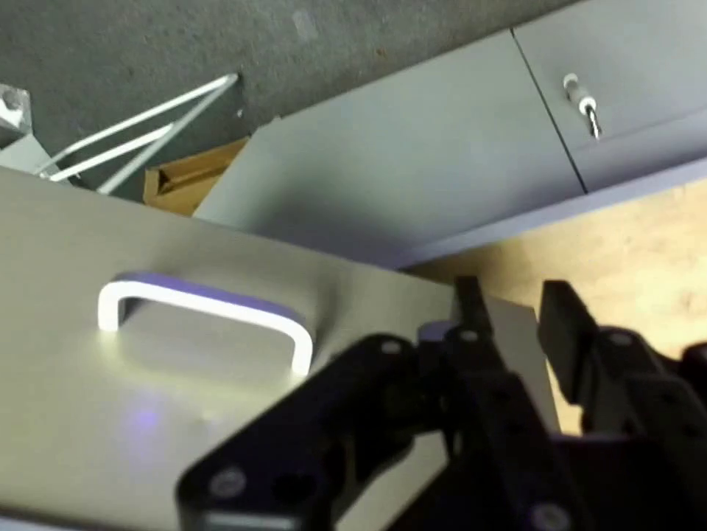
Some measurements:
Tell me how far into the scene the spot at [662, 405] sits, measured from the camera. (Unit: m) 0.091 m.
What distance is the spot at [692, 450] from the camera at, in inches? 3.1 in.
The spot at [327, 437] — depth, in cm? 9.4 cm.
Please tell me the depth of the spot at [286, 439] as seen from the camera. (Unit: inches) 3.6 in.
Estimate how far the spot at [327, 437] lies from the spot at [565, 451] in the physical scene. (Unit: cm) 4.1 cm.
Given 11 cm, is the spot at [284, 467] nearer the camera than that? Yes.
